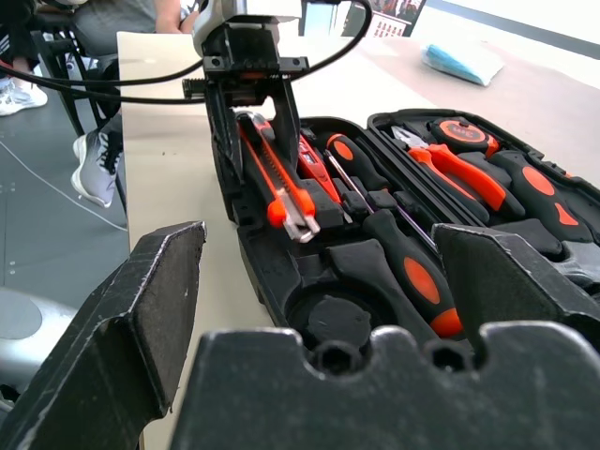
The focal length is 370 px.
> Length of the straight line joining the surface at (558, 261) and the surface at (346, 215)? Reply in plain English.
Straight-line distance, the surface at (558, 261) to the surface at (346, 215): 5.6 inches.
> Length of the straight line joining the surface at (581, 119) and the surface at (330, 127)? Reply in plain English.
Straight-line distance, the surface at (581, 119) to the surface at (330, 127): 16.0 inches.
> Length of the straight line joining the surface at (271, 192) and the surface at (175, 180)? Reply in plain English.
Straight-line distance, the surface at (271, 192) to the surface at (175, 180): 4.2 inches.
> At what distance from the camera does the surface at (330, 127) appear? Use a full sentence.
In this image, the depth of the surface at (330, 127) is roughly 14.0 inches.
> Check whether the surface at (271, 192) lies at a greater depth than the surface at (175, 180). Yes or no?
No.
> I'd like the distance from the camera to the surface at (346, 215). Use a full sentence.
The distance between the lens and the surface at (346, 215) is 10.1 inches.
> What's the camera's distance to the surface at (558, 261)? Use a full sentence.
The depth of the surface at (558, 261) is 9.5 inches.
